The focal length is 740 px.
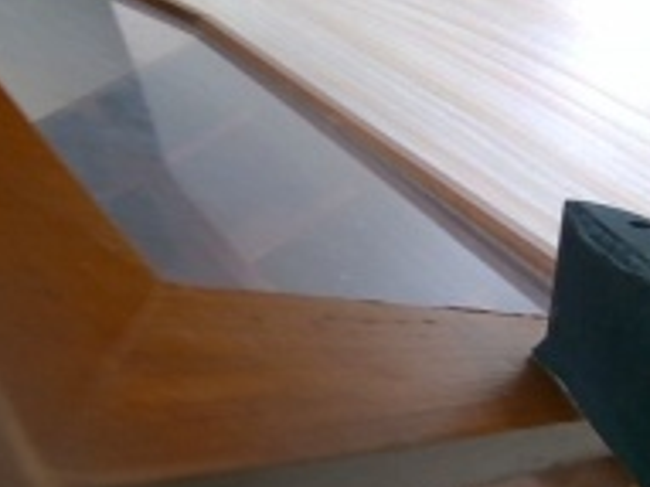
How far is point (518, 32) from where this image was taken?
39.9cm

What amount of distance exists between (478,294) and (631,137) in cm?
14.8

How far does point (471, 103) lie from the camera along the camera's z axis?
1.197ft

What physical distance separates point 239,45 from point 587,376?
10.92 inches

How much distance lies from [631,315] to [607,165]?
0.836ft

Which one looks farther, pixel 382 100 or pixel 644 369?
pixel 382 100

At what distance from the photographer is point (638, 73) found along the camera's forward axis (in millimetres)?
363

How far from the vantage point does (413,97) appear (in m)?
0.375

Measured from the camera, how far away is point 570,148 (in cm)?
33.5

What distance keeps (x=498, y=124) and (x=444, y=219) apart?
97 mm

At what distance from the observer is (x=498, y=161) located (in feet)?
1.102

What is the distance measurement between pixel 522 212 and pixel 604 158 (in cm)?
4.8

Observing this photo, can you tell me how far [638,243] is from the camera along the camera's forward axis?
0.304 feet

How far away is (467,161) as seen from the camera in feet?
1.111

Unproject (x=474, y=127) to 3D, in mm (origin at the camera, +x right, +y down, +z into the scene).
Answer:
(70, -55, 353)

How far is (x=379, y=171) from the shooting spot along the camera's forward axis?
0.965 ft

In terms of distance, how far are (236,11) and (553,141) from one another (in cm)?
22.0

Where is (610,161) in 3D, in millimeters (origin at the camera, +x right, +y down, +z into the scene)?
(123, -36, 327)

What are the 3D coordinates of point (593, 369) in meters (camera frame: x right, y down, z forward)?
(0.034, 0.016, 0.099)
